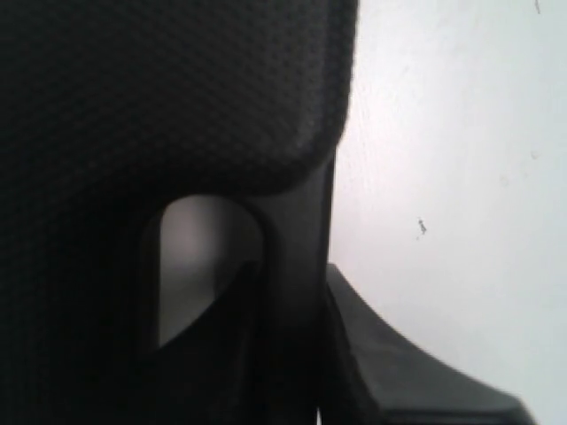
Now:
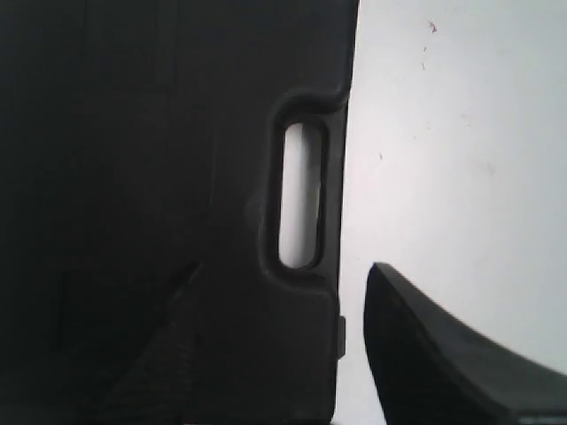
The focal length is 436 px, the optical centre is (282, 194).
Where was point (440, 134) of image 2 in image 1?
[556, 166]
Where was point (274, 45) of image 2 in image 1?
out of view
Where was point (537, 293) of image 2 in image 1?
out of view
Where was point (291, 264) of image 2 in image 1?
out of view
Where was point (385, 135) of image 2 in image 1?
[434, 178]
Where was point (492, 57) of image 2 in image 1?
out of view
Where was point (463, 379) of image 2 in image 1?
on the gripper
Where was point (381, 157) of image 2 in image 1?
[422, 227]
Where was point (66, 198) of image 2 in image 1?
out of view
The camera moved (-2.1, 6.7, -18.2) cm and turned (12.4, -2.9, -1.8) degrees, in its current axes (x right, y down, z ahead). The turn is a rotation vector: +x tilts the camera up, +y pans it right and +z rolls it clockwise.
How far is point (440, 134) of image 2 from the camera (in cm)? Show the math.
In image 1: (556, 166)
Lens distortion: small
With the camera's turn undone = (556, 166) rotated by (-12.4, 2.9, 1.8) degrees = (591, 271)
Disparity in x = 591 - 440 = 151 px
Pixels from centre = 591 - 282 = 309 px
Depth = (focal length · move right - pixels from centre · move ahead) / disparity = (436 · (-2.1) - 309 · (-18.2)) / 151 = (-915.6 - (-5623.8)) / 151 = 4708.2 / 151 = 31.2 cm
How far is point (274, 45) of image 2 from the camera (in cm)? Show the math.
In image 1: out of view, so can't triangulate
Depth by eye ≈ 25.0 cm
